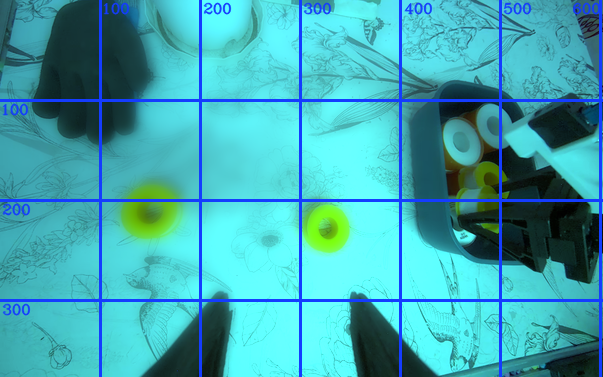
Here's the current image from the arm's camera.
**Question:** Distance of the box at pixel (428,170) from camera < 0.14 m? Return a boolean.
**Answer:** false

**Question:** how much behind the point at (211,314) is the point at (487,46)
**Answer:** ~0.357 m

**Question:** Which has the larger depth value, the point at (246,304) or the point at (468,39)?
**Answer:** the point at (468,39)

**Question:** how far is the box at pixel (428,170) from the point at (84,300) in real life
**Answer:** ~0.461 m

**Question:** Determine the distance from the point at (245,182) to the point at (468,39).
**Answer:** ~0.523 m

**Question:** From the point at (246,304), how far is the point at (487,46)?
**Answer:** ~0.638 m

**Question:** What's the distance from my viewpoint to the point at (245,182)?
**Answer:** ~0.296 m

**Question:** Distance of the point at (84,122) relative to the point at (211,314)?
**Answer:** ~0.313 m

